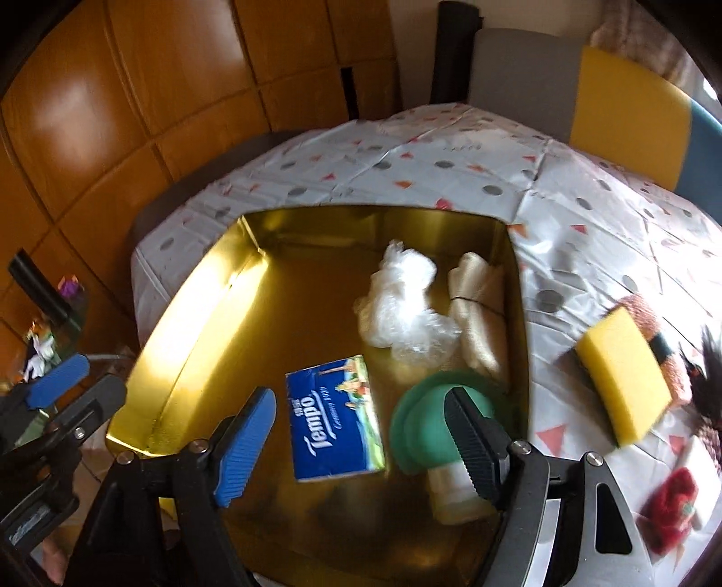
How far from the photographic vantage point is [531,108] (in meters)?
0.551

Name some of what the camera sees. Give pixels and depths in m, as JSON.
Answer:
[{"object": "tin", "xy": [189, 307], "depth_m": 0.233}]

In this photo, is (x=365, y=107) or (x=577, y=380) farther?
(x=365, y=107)

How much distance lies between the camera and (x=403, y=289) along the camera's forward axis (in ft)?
0.617

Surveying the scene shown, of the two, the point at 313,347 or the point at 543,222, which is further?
the point at 543,222

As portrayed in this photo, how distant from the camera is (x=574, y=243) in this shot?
25.3 cm

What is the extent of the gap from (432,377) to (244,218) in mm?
254

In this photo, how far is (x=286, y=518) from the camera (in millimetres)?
146

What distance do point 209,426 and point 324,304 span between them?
14.8cm

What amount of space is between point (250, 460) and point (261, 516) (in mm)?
114

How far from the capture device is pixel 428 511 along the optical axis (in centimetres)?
13.8

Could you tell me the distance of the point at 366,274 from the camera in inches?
10.22

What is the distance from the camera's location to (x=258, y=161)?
53.0 cm

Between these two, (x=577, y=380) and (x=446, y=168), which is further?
(x=446, y=168)

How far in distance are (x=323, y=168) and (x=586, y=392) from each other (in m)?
0.481

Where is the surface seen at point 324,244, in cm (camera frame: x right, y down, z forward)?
(-3.7, -7.7, 29.3)

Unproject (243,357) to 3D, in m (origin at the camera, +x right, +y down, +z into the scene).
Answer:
(-0.101, 0.037, 0.228)

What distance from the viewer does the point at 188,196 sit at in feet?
1.707
